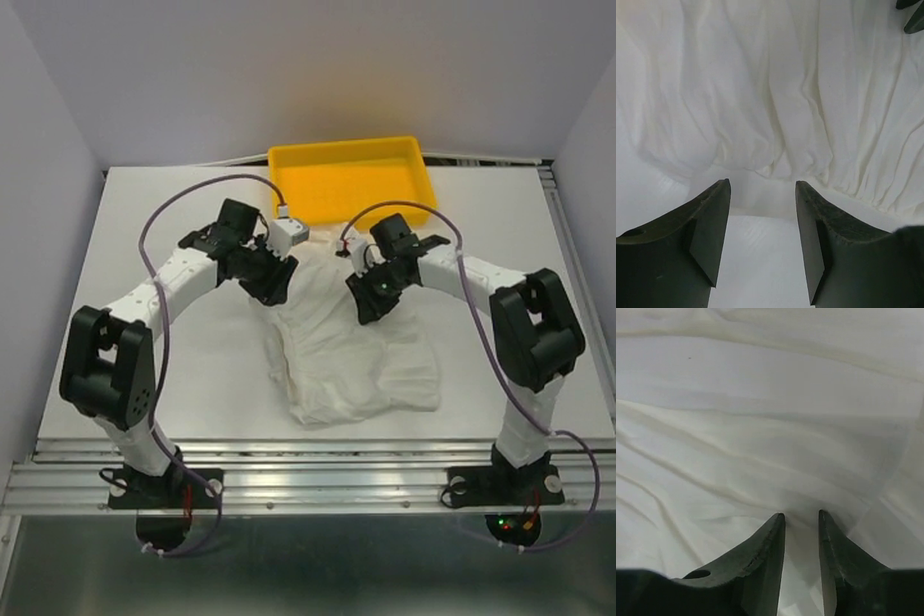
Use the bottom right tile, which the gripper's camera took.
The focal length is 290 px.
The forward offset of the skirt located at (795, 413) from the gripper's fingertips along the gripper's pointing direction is 2 centimetres.
